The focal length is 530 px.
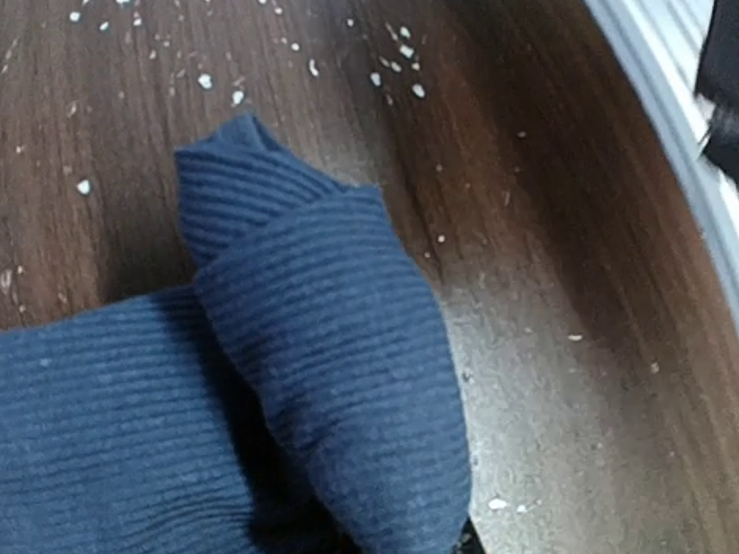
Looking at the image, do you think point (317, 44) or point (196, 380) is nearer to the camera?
point (196, 380)

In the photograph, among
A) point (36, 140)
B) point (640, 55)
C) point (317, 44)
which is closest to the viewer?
point (36, 140)

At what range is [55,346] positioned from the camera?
0.265 feet

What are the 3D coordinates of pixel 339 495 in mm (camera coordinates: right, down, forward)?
(-5, 32, 73)

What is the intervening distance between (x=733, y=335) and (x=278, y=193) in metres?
0.177

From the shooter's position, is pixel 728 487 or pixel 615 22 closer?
pixel 728 487

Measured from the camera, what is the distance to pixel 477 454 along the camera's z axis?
0.397 ft

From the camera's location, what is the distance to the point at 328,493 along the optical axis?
7.4 centimetres

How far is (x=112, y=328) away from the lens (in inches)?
3.38

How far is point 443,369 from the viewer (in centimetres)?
7.9

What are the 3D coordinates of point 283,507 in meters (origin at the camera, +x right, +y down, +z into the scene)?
(-0.016, 0.042, 0.090)

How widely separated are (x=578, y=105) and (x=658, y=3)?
0.408ft

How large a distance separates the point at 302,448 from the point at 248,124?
53mm

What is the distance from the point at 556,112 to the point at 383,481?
0.141 m

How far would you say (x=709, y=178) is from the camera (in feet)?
0.620

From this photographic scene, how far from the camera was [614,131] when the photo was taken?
17.4 centimetres

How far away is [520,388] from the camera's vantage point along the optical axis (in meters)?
0.130

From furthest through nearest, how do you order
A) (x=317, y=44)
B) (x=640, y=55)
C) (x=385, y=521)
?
1. (x=640, y=55)
2. (x=317, y=44)
3. (x=385, y=521)

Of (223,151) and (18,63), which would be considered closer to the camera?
(223,151)

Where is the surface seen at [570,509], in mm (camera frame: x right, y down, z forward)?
(52, 62, 124)

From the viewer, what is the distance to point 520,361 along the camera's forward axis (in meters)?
0.132

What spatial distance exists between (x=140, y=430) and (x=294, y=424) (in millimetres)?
29

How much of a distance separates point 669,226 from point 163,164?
0.165 metres
